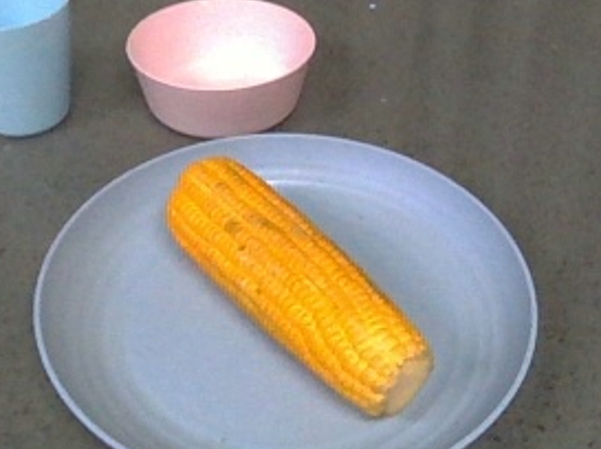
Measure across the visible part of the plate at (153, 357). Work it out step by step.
Real size ≈ 21.6 cm
Edges: (34, 319), (536, 319)
Size in the image = 536 - 34 = 502 px
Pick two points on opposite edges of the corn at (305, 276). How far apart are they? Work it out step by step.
Real size ≈ 4.6 cm
Edges: (261, 324), (335, 245)
Size in the image = √((335 - 261)² + (324 - 245)²) = 108 px
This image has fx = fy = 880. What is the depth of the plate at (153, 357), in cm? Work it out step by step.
Depth = focal length × real size / size in the image = 880 × 21.6 / 502 = 37.9 cm
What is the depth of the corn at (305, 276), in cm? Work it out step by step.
Depth = focal length × real size / size in the image = 880 × 4.6 / 108 = 37.5 cm
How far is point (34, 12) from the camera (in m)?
0.558
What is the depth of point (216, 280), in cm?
40.3
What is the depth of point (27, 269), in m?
0.445
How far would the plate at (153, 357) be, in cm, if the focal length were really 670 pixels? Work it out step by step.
Depth = focal length × real size / size in the image = 670 × 21.6 / 502 = 28.8 cm
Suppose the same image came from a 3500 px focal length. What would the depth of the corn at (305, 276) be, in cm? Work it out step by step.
Depth = focal length × real size / size in the image = 3500 × 4.6 / 108 = 149.1 cm
